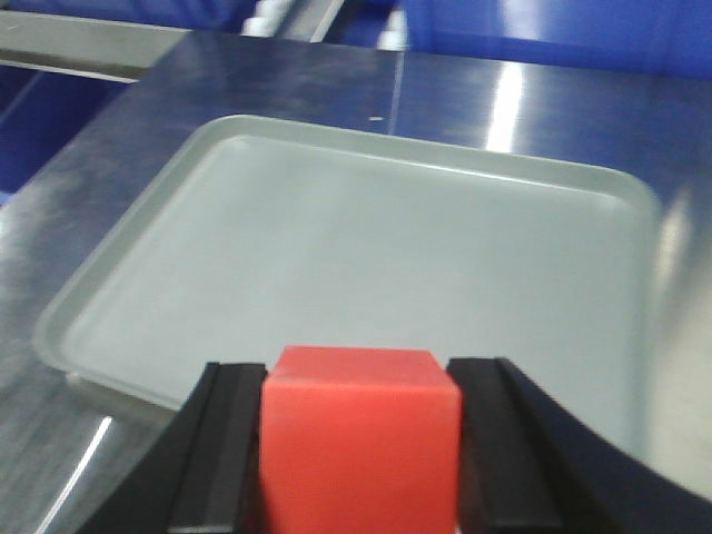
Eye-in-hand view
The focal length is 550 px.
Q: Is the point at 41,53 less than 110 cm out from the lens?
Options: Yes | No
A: Yes
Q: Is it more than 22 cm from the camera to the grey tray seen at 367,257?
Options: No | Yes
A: Yes
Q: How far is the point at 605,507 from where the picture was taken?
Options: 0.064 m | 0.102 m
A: 0.064 m
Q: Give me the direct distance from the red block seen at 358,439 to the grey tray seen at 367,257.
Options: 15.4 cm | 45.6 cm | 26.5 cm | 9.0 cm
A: 26.5 cm
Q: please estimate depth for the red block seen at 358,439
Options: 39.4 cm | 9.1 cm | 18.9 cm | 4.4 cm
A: 9.1 cm
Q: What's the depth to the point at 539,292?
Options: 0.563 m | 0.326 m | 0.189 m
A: 0.326 m
